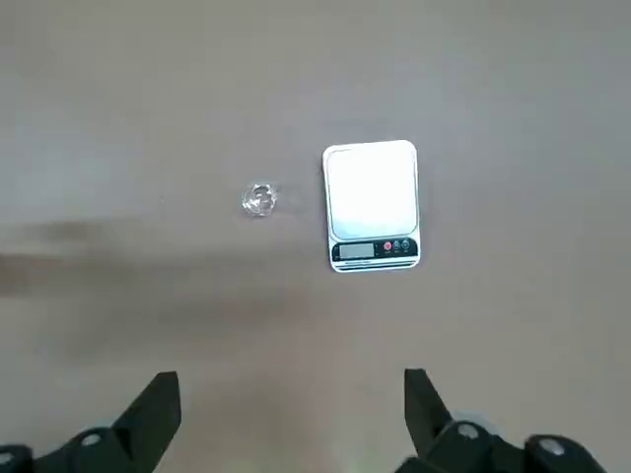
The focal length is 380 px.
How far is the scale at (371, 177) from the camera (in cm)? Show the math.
Physical size ≈ 20.2 cm
Edge pixels: (368, 142), (377, 269)
Apparent size = √((377 − 368)² + (269 − 142)²) = 127 px
Depth = focal length × physical size / apparent size = 380 × 20.2 / 127 = 60.4 cm
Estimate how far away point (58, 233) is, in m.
0.638
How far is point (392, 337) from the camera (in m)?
0.656
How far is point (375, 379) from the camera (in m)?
0.665
